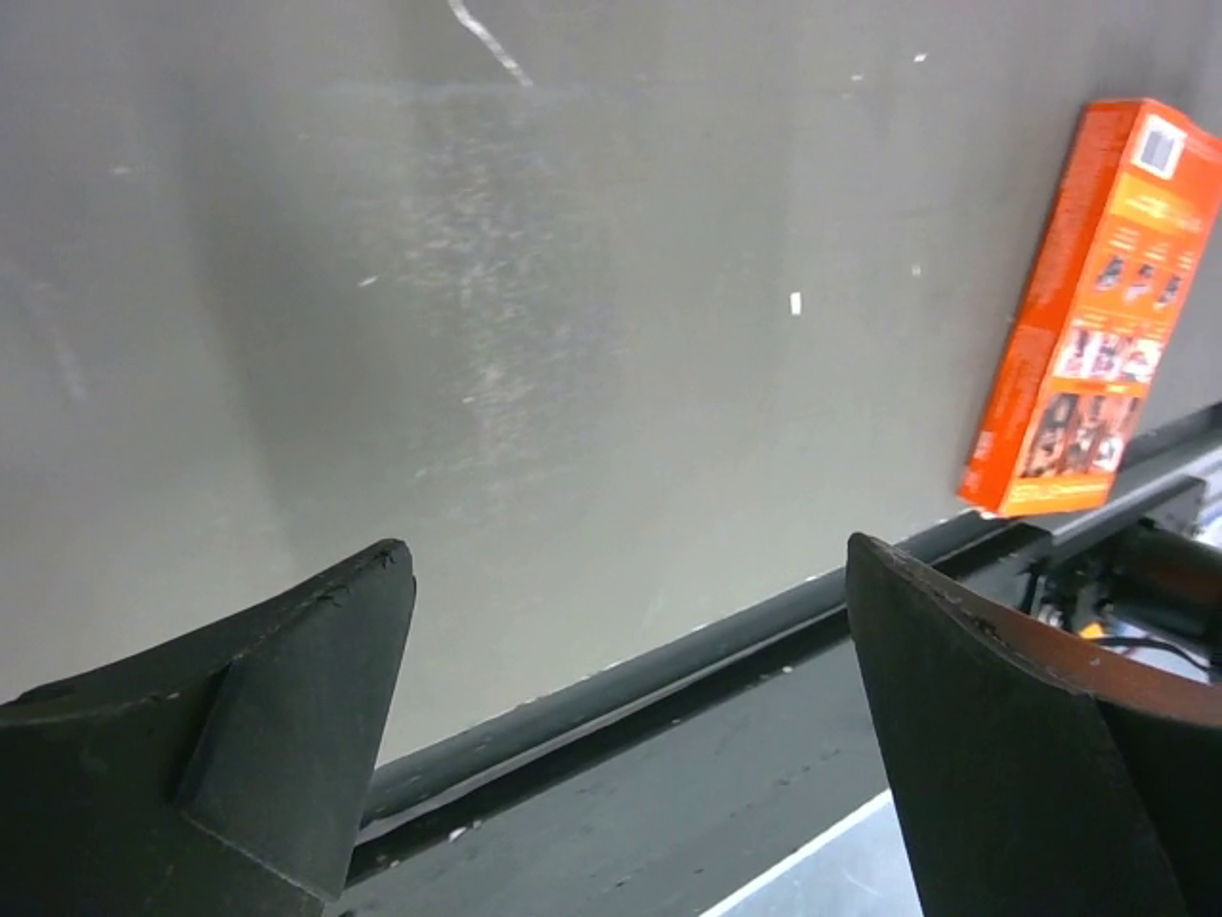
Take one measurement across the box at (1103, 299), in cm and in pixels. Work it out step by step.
True span ≈ 17.3 cm
Edges: (1034, 513), (1167, 107)
Span in the image = √((1167 - 1034)² + (513 - 107)²) = 427 px
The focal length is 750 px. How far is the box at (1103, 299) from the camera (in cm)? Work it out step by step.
Depth = focal length · true span / span in the image = 750 · 17.3 / 427 = 30.4 cm
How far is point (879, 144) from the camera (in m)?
0.248
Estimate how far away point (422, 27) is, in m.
0.163
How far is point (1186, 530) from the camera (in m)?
0.508
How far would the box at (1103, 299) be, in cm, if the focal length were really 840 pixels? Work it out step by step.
Depth = focal length · true span / span in the image = 840 · 17.3 / 427 = 34.0 cm
